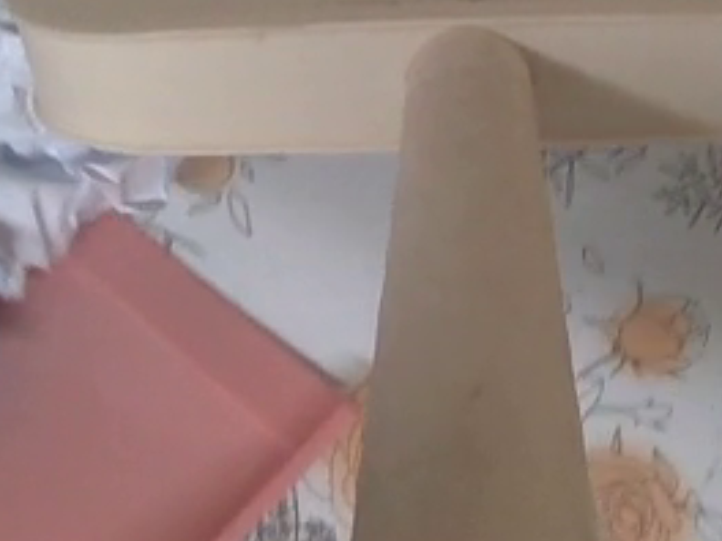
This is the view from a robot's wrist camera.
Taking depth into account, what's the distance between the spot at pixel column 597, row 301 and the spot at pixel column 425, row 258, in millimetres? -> 115 millimetres
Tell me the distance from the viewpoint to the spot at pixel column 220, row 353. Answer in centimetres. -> 23.2 centimetres
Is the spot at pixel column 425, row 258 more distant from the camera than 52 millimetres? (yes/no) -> yes
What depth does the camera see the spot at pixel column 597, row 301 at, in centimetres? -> 22.9 centimetres
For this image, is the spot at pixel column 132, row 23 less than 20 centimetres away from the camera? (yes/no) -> yes
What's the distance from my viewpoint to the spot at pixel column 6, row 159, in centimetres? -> 22.5 centimetres
